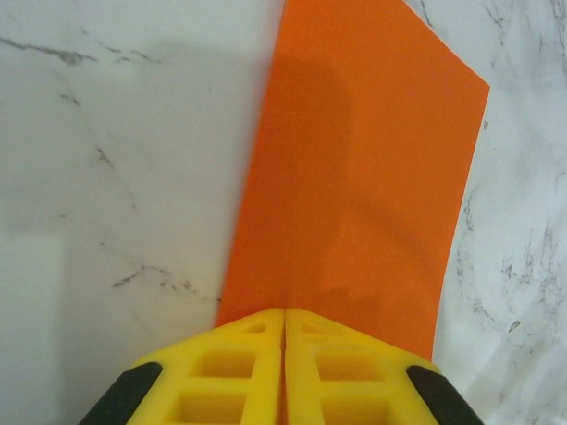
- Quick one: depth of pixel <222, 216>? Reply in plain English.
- 3 inches, roughly.
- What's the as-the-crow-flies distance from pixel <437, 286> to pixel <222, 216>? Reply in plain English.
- I get 4 inches.
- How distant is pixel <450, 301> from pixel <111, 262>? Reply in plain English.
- approx 5 inches
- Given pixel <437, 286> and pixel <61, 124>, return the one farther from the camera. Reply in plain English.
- Looks like pixel <437, 286>.
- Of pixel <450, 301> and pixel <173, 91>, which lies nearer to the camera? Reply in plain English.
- Looks like pixel <173, 91>.
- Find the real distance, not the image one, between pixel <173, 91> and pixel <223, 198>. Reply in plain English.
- It comes to 1 inch.
